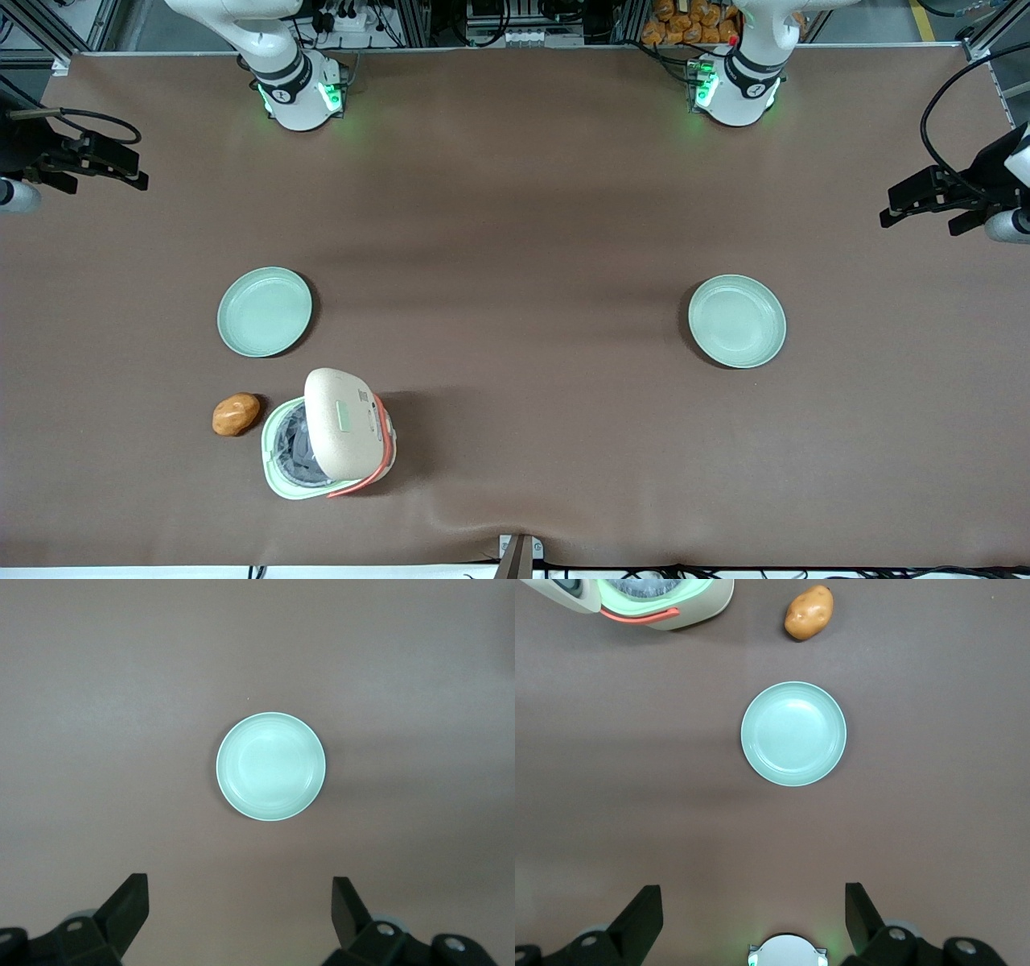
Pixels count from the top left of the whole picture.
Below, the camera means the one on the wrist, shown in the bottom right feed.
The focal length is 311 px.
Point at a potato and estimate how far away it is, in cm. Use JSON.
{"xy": [808, 613], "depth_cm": 50.8}
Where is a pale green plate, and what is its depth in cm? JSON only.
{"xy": [794, 733], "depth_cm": 59.6}
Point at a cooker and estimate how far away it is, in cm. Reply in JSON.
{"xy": [688, 598], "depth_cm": 42.7}
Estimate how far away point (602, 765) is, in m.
0.637
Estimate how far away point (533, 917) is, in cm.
73.6
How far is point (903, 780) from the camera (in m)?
0.621
